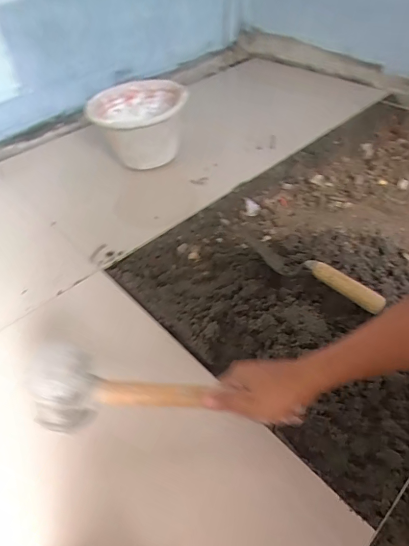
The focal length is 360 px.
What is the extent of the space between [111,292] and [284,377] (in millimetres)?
387

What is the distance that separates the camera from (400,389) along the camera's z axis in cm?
51.2

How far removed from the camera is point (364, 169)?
1.000 m

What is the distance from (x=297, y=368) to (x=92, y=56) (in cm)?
115.9

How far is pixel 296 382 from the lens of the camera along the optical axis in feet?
1.293

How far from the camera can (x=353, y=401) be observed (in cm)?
51.3

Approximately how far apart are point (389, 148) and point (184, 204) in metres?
0.610

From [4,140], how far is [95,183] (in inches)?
13.63

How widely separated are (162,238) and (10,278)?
0.313 m

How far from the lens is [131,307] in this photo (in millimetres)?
650

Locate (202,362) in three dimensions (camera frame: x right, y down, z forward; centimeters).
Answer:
(-0.3, 14.2, 57.8)

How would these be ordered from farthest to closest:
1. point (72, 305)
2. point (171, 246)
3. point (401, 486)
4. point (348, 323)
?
1. point (171, 246)
2. point (72, 305)
3. point (348, 323)
4. point (401, 486)

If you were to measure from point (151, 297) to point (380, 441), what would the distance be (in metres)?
0.420

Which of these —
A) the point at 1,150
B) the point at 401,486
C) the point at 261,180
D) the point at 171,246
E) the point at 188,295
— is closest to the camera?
the point at 401,486

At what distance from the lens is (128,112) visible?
0.972 meters

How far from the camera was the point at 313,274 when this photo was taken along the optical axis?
62.6cm

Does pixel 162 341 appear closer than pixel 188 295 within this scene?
Yes

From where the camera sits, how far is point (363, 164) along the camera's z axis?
1025 mm

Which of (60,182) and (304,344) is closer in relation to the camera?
(304,344)

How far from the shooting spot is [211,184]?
0.967m

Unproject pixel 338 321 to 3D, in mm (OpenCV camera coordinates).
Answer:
(218, 79, 593)

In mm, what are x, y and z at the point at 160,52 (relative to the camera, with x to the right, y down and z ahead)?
(-154, -769, 1274)

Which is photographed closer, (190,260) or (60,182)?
(190,260)
